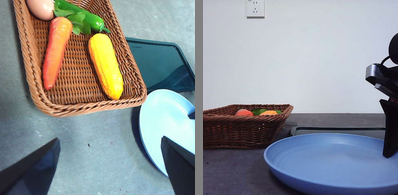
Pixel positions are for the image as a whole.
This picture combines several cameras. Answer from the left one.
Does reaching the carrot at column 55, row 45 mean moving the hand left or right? Left.
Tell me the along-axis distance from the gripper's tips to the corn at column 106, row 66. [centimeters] 22.7cm.
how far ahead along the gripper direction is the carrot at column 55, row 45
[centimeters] 22.0cm.
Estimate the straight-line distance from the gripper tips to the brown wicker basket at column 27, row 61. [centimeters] 19.1cm.
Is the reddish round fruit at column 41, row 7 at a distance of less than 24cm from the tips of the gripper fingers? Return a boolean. False
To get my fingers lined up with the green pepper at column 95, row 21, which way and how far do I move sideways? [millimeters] Left: 33mm.
